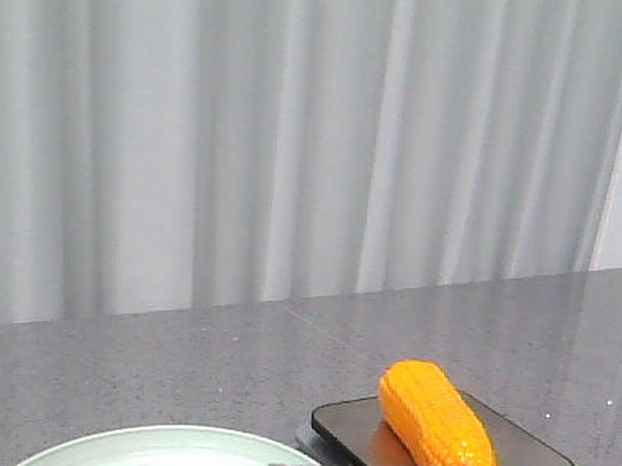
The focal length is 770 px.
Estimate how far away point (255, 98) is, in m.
0.77
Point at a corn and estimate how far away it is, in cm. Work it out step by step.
Location: (427, 411)
Edge pixels: (408, 449), (468, 406)
Apparent size = sqrt((468 - 408)^2 + (449 - 406)^2) = 74 px
True size: about 4.5 cm
Depth = focal length * true size / apparent size = 770 * 4.5 / 74 = 46.8 cm
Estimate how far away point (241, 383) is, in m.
0.65
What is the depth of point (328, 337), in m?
0.78
